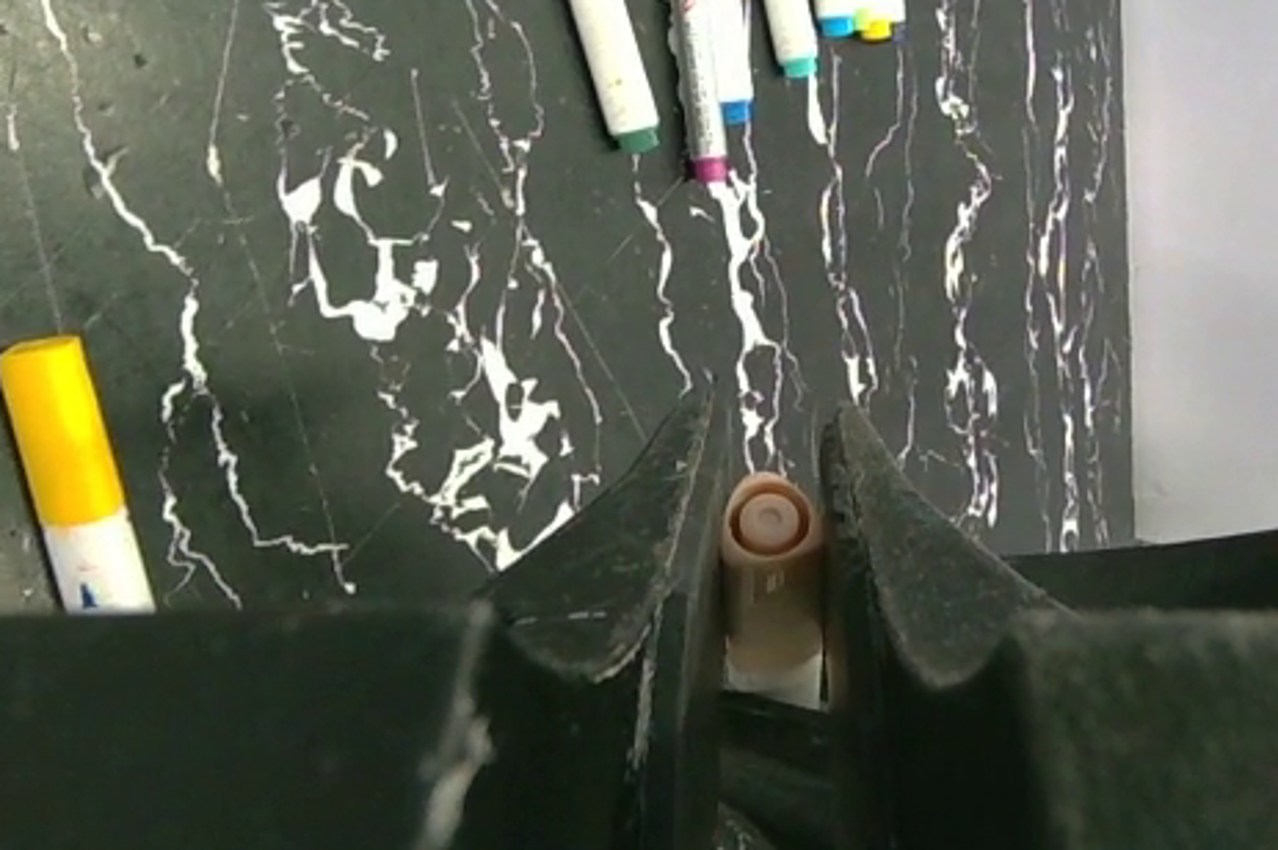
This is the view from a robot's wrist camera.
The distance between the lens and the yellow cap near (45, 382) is 7 in.
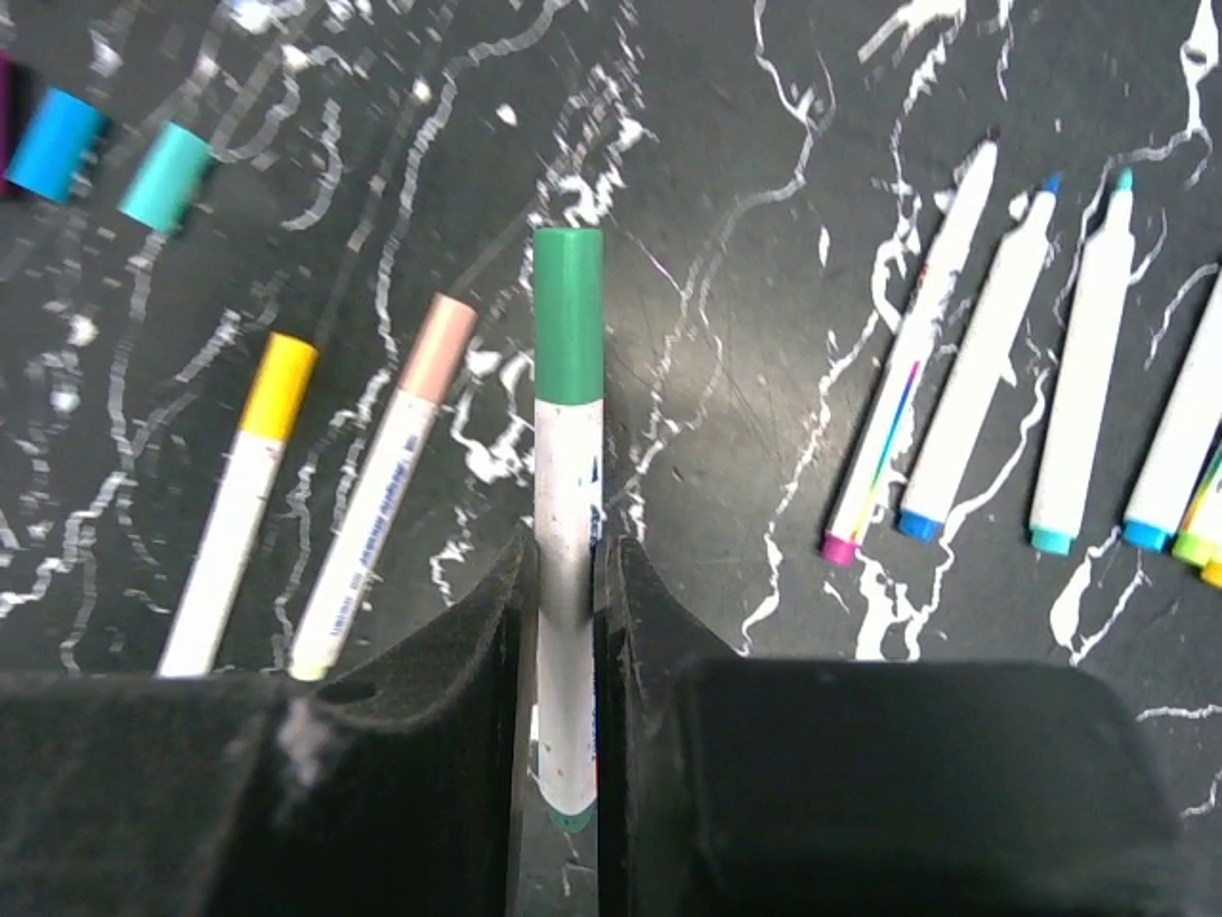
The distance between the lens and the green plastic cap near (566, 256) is 5 in.
